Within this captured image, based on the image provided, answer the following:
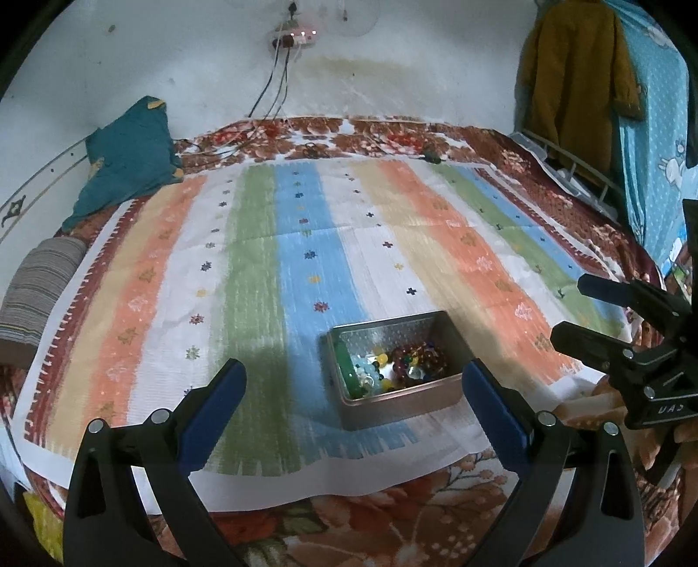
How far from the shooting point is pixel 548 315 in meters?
0.393

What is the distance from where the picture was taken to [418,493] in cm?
17.0

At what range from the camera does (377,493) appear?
0.172 metres

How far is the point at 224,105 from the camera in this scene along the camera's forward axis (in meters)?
0.808

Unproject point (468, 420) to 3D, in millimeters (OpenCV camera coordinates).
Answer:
(127, 146, 251)

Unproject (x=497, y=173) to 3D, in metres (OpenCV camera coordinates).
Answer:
(0.587, -0.468, 0.916)

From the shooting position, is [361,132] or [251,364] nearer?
[251,364]

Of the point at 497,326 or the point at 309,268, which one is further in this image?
the point at 309,268

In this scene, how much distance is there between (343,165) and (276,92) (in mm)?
503

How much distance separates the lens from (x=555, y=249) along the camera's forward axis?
55.8 centimetres

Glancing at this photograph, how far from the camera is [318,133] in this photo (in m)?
0.915

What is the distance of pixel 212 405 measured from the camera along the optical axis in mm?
78

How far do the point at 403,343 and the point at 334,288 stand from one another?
142 millimetres

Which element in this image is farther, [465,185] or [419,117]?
[419,117]

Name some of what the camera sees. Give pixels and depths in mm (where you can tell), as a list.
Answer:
- rectangular metal tin [395,403]: 229 mm
- striped bolster [39,287]
- striped cloth [305,244]: 481 mm
- wall socket [292,37]
- teal cloth [127,157]
- floral bedspread [392,524]

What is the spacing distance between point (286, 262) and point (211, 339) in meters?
0.185

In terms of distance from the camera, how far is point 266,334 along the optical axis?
13.23 inches

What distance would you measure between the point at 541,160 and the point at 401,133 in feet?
2.356
